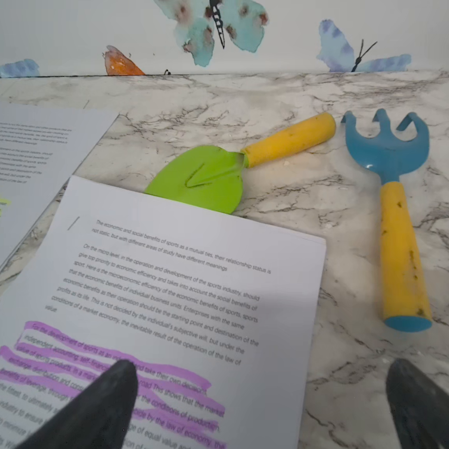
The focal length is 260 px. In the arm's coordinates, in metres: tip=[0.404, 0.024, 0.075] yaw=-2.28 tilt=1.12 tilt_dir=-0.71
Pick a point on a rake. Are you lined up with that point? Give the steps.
Rake: pixel (386, 150)
Where the gripper would land, going straight down: (256, 401)
Offset right in the picture ≈ 0.112 m
Offset up in the picture ≈ 0.171 m
Picture right, in the arm's axes = (cos(yaw), sin(yaw)) = (cos(-2.28), sin(-2.28)) = (-0.651, -0.759)
Picture up, in the arm's axes = (-sin(yaw), cos(yaw)) = (0.759, -0.651)
Move = offset right × picture right + offset up × picture up = 0.112 × (-0.651, -0.759) + 0.171 × (0.759, -0.651) = (0.057, -0.196) m
Target = tip + move = (0.404, 0.024) + (0.057, -0.196) = (0.461, -0.172) m
Distance to move = √(0.057² + (-0.196)²) = 0.204 m
Lined up (within 0.02 m)? 0.204 ≥ 0.02, so no
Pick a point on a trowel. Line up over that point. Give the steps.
Trowel: pixel (202, 178)
Where the gripper would land, going straight down: (256, 401)
Offset right in the picture ≈ -0.044 m
Offset up in the picture ≈ 0.142 m
Picture right, in the arm's axes = (cos(yaw), sin(yaw)) = (cos(-2.28), sin(-2.28)) = (-0.651, -0.759)
Picture up, in the arm's axes = (-sin(yaw), cos(yaw)) = (0.759, -0.651)
Move = offset right × picture right + offset up × picture up = -0.044 × (-0.651, -0.759) + 0.142 × (0.759, -0.651) = (0.136, -0.059) m
Target = tip + move = (0.404, 0.024) + (0.136, -0.059) = (0.540, -0.035) m
Distance to move = √(0.136² + (-0.059)²) = 0.148 m
Lined up to begin with (within 0.02 m)? 0.148 ≥ 0.02, so no
